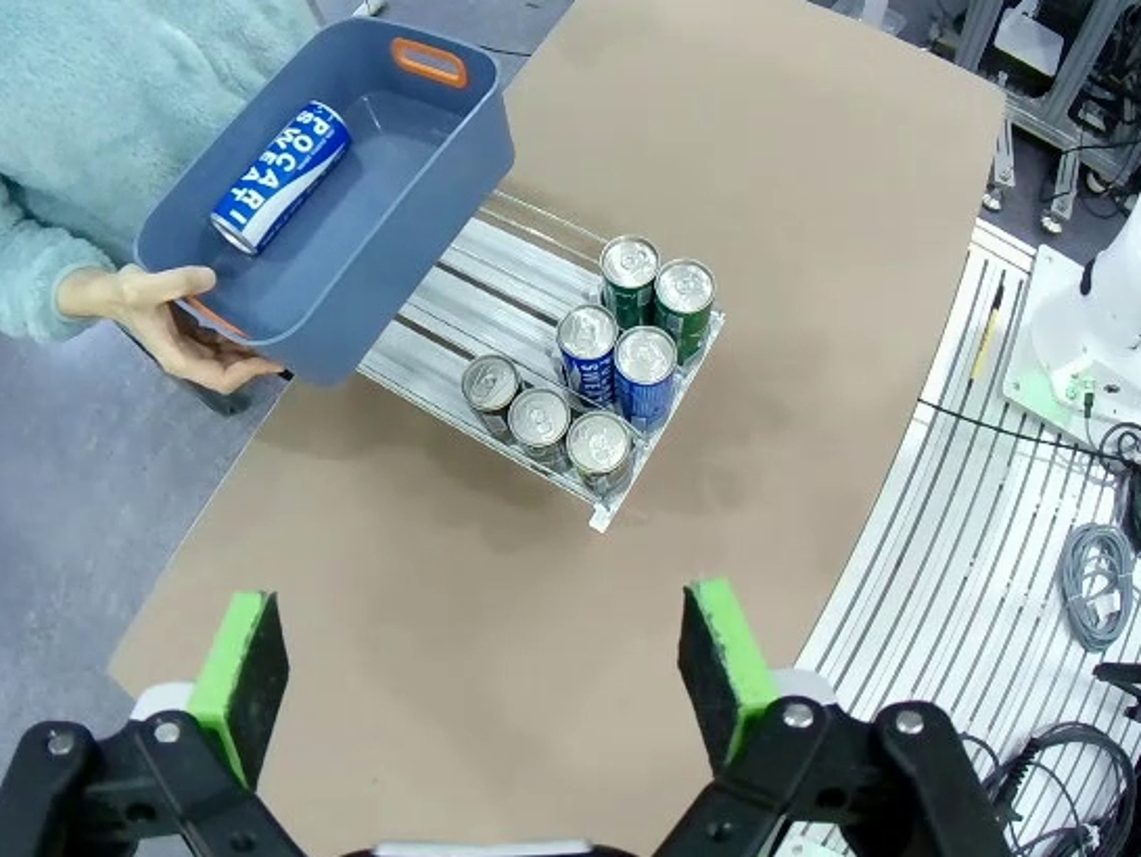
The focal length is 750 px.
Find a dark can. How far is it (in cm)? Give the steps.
Pixel: (586, 337)
Endpoints: (561, 354), (613, 357)
Apparent size = sqrt((613 - 561)^2 + (357 - 354)^2) = 52 px
Physical size ≈ 4.3 cm
Distance from the camera = focal length * physical size / apparent size = 750 * 4.3 / 52 = 62.0 cm
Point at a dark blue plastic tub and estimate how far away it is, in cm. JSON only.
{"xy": [418, 99], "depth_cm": 66.4}
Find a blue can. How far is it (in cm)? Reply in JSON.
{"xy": [251, 214], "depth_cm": 59.9}
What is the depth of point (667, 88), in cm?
86.8
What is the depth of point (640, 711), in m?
0.63
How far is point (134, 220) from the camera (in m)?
0.70
